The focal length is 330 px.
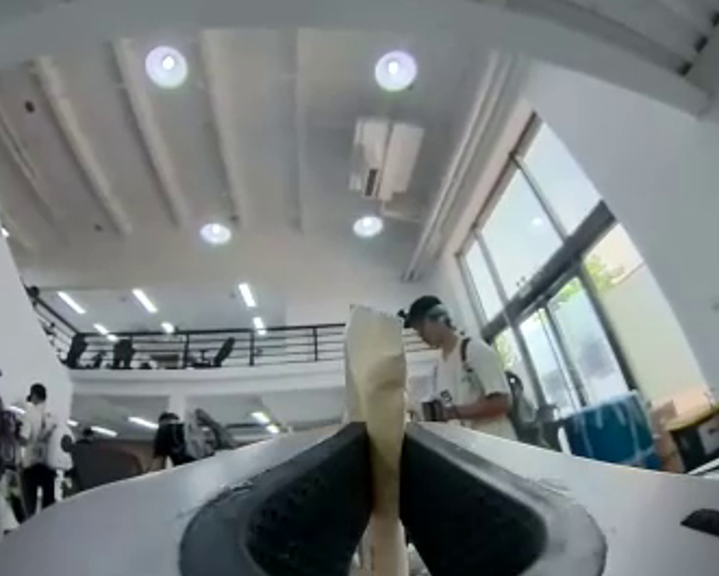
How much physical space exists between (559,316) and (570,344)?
1.271 feet

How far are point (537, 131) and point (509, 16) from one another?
3365 mm

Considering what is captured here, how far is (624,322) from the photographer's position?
9.101 ft

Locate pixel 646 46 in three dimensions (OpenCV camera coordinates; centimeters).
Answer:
(166.3, -137.8, 121.5)

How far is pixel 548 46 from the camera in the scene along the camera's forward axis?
1.157 metres

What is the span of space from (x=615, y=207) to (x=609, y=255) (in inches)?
24.95

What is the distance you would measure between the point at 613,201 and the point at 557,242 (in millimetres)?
1151

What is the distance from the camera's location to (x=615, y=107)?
2.326 m

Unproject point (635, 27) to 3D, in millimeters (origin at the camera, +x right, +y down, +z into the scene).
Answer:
(1549, -1446, 1157)

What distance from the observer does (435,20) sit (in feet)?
3.546

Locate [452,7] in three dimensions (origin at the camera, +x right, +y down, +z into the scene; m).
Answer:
(0.373, -1.136, 1.032)

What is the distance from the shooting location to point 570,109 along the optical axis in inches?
114.58

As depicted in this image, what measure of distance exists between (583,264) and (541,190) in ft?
3.855

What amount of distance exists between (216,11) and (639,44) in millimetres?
2199

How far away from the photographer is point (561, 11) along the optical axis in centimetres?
111.4

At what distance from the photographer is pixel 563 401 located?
11.876 ft

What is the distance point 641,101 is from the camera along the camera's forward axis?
2040 mm

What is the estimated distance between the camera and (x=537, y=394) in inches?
161.29
